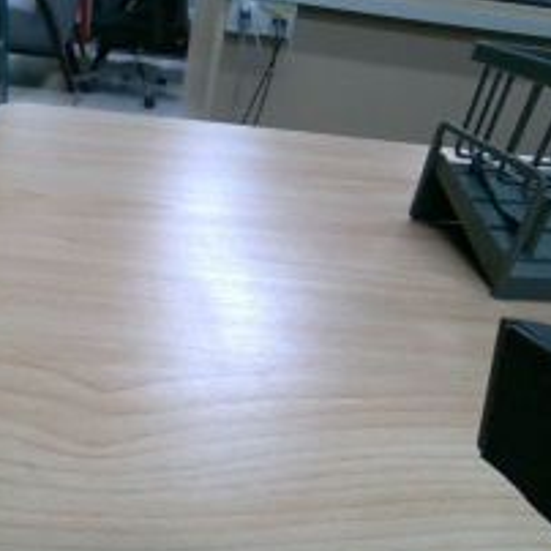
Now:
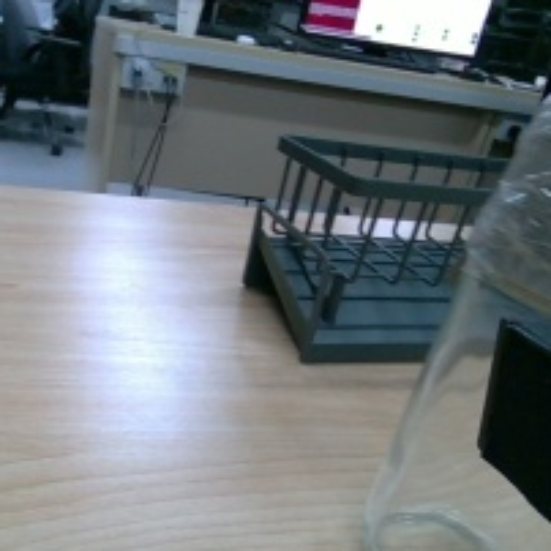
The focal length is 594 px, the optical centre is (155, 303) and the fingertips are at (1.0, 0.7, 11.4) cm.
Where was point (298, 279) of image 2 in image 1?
[488, 208]
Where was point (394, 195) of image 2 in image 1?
out of view
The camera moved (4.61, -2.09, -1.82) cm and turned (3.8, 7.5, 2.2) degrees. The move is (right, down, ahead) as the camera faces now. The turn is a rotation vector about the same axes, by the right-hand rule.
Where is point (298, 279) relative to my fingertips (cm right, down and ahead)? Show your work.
Match in image 1: (488, 208)
Lens distortion: small
Corrected for the turn = (488, 208) rotated by (-3.8, -7.5, -2.2) degrees = (387, 242)
Shift in x = 387 - 298 = 89 px
Pixels from centre = 387 - 155 = 232 px
Depth = (focal length · move right - pixels from centre · move ahead) / shift = (594 · 4.61 - 232 · (-1.82)) / 89 = (2738.34 - (-422.24)) / 89 = 3160.58 / 89 = 35.5 cm
Right of the camera = (x - centre x) · depth / focal length = (298 - 155) · 35.5 / 594 = 8.5 cm
Down from the camera = (y - centre y) · depth / focal length = (279 - 303) · 35.5 / 594 = -1.4 cm
Offset = (right, down, depth) - fingertips = (8.5, -1.4, 35.5) - (1.0, 0.7, 11.4) = (7.5, -2.1, 24.1) cm
If I closed now, would that point be between the fingertips? no
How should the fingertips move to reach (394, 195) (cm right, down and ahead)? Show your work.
Match in image 1: out of view, so can't triangulate
Depth by eye ≈ 28.6 cm
Right of the camera = (x - centre x) · depth / focal length = (394 - 155) · 28.6 / 594 = 11.5 cm
Down from the camera = (y - centre y) · depth / focal length = (195 - 303) · 28.6 / 594 = -5.2 cm
Offset = (right, down, depth) - fingertips = (11.5, -5.2, 28.6) - (1.0, 0.7, 11.4) = (10.5, -5.9, 17.2) cm
If I closed now, would that point be between the fingertips? no
